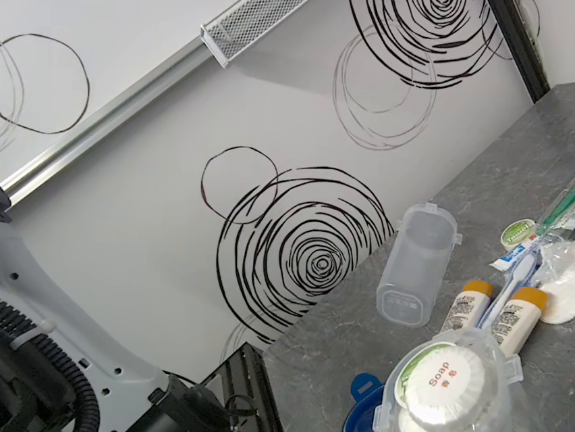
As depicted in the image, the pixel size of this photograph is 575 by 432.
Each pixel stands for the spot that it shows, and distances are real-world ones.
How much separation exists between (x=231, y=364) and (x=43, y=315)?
1.378 feet

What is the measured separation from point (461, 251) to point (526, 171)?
6.57 inches

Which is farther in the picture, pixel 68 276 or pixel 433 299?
pixel 68 276

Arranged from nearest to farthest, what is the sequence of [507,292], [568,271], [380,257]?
1. [568,271]
2. [507,292]
3. [380,257]

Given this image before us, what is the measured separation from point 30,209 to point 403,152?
0.576 metres

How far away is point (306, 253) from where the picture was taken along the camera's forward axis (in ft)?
2.707

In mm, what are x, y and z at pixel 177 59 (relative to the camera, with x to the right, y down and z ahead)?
(-144, -205, 731)

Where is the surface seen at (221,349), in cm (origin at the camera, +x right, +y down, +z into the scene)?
(-10.6, 21.9, 82.8)

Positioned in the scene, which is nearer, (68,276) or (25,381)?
(25,381)

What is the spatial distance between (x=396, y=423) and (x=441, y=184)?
67.6 centimetres

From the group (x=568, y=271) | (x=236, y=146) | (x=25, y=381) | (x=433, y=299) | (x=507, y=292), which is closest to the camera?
(x=25, y=381)

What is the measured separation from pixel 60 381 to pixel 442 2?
806mm

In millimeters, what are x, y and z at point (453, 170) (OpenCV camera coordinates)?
(326, -85, 847)

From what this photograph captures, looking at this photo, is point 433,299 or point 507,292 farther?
point 433,299

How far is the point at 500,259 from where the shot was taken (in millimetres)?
459

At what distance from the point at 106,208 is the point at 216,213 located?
0.151m

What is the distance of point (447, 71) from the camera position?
0.822 metres

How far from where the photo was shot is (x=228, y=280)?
0.813m

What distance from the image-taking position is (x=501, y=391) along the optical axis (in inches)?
7.80

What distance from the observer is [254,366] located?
73.7 cm

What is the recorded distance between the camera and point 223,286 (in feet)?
2.666

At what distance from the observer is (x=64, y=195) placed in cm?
75.9

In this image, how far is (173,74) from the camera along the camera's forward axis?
2.423ft
